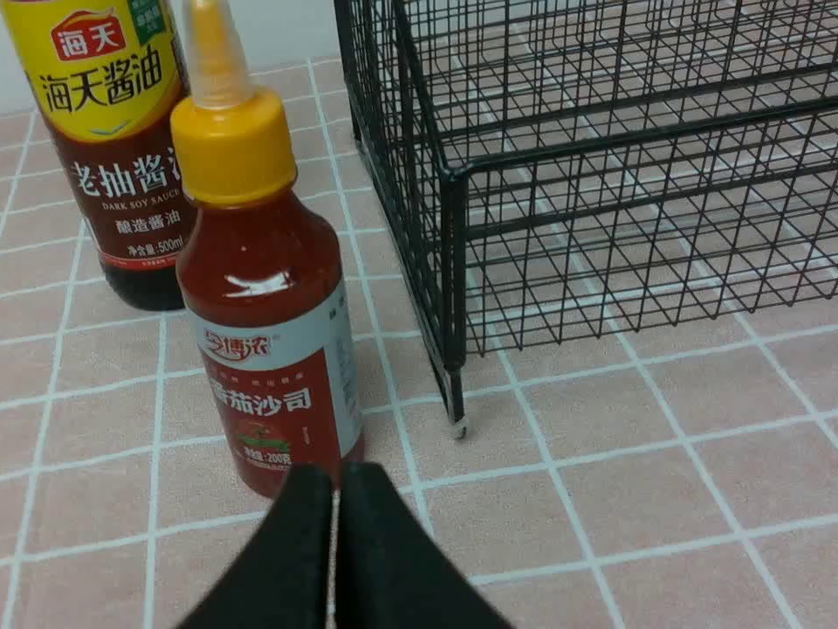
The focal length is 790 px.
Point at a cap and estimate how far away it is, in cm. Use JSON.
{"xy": [231, 138], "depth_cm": 19.9}
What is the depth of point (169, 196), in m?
0.332
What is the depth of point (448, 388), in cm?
30.4
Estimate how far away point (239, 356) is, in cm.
23.8
